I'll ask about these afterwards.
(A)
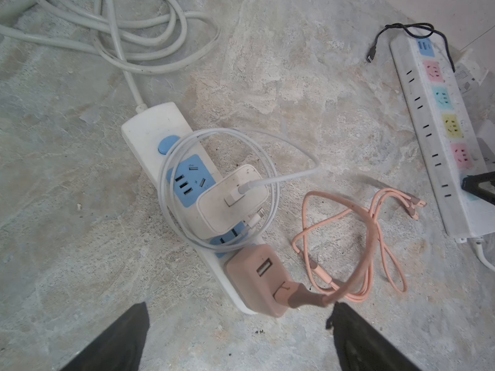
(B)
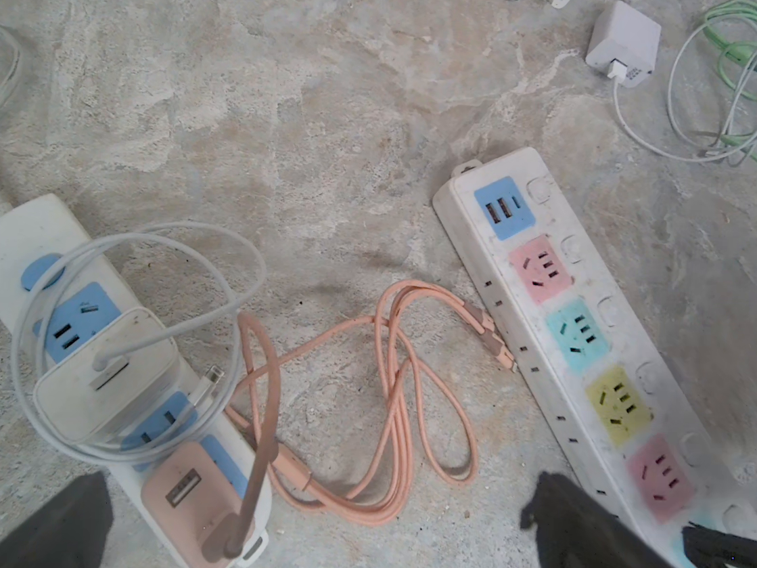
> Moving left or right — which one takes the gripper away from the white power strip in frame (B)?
Left
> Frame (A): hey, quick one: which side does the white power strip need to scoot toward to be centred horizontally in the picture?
Left
